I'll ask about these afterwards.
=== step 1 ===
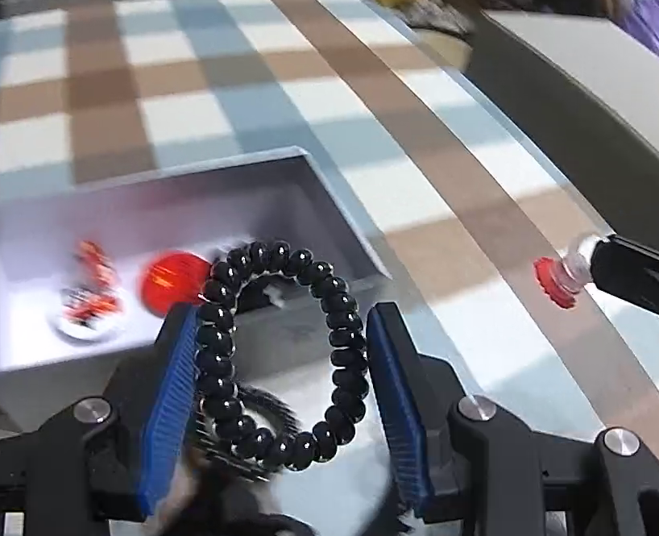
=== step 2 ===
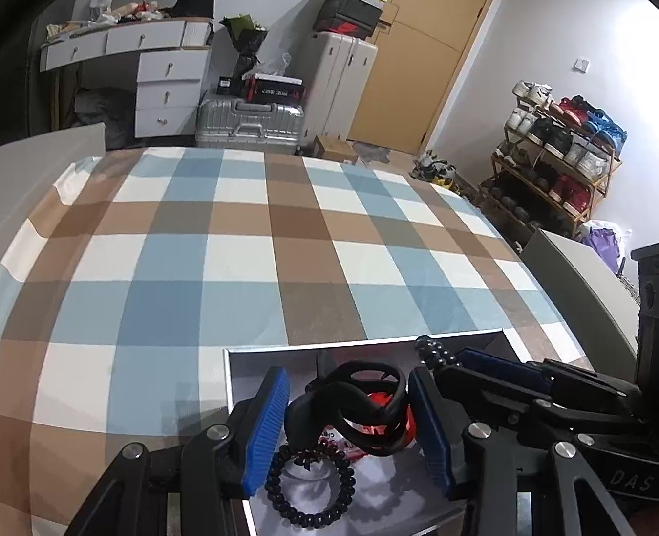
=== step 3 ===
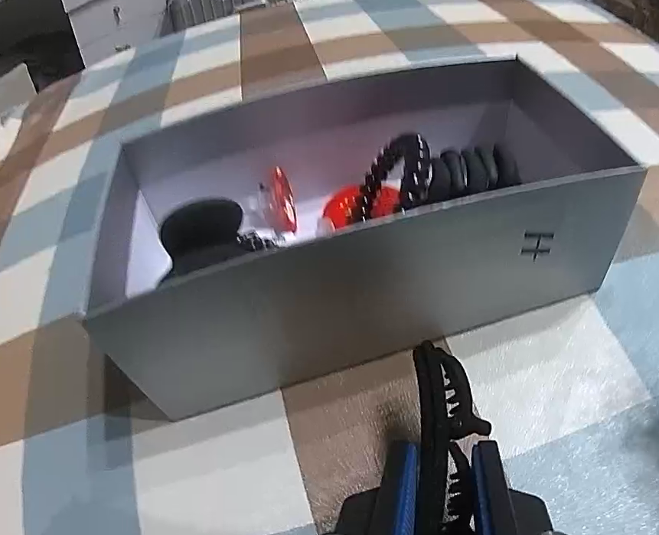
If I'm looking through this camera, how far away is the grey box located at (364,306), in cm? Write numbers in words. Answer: fourteen centimetres
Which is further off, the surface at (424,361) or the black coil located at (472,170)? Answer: the black coil located at (472,170)
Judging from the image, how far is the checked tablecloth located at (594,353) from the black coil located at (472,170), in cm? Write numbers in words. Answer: eight centimetres
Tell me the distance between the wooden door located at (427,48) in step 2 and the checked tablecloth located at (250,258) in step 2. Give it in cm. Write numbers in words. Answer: two hundred twenty-nine centimetres
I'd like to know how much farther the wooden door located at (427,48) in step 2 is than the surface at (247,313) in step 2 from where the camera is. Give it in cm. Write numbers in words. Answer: one hundred forty-eight centimetres
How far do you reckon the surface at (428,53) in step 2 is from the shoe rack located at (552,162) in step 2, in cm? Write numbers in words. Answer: one hundred twenty-three centimetres
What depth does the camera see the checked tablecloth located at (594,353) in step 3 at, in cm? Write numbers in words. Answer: fifteen centimetres
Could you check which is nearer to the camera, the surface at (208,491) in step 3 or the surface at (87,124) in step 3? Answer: the surface at (208,491) in step 3
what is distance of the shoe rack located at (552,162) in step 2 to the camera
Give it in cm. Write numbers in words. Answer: one hundred twenty-one centimetres
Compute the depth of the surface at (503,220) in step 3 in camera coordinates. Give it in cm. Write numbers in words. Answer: thirteen centimetres
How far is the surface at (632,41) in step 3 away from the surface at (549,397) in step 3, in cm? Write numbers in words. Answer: forty-two centimetres
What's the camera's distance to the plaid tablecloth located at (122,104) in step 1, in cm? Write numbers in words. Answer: thirty-seven centimetres
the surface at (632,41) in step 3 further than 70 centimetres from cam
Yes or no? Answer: no
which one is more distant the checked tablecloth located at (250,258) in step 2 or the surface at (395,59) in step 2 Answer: the surface at (395,59) in step 2
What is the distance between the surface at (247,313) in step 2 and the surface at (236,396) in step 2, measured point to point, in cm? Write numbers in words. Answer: eight centimetres
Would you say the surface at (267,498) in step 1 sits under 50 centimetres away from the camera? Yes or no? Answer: yes
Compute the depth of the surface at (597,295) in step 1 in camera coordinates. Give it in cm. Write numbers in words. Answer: thirty-three centimetres
